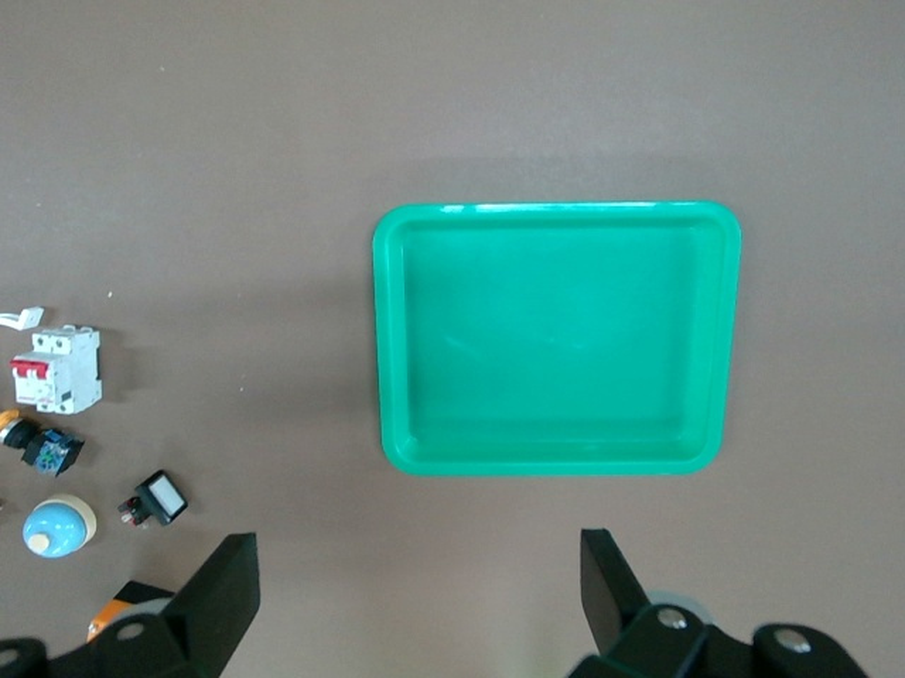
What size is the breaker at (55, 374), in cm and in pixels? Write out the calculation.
Real size ≈ 8.1 cm
Edge pixels: (54, 330), (57, 413)
Size in pixels = √((57 − 54)² + (413 − 330)²) = 83 px
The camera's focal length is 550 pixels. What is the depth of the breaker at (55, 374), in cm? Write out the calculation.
Depth = focal length × real size / size in pixels = 550 × 8.1 / 83 = 53.7 cm
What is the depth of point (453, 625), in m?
0.618
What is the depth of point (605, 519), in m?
0.582
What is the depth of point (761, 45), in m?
0.474
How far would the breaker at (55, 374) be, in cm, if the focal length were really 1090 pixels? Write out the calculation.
Depth = focal length × real size / size in pixels = 1090 × 8.1 / 83 = 106.4 cm
